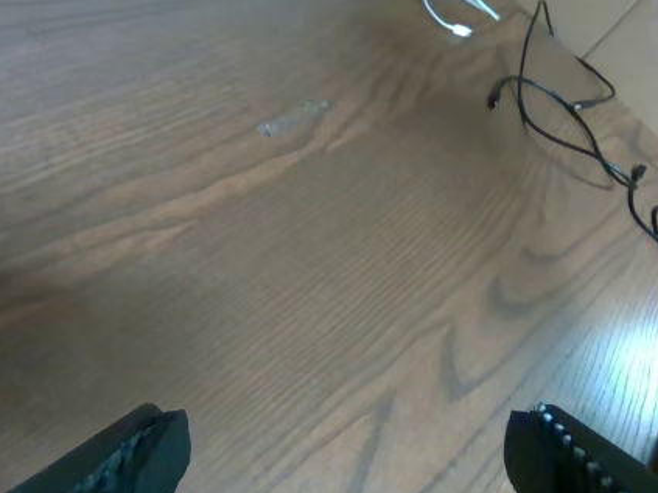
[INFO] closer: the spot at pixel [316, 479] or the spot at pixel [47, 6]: The spot at pixel [316, 479].
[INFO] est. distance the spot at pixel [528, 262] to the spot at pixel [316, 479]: 11.3 inches.
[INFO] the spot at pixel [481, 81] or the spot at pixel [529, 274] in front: The spot at pixel [529, 274].
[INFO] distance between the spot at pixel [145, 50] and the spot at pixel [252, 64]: 3.6 inches.
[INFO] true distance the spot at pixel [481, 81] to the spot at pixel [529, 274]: 10.3 inches.
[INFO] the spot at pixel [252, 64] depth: 18.4 inches.
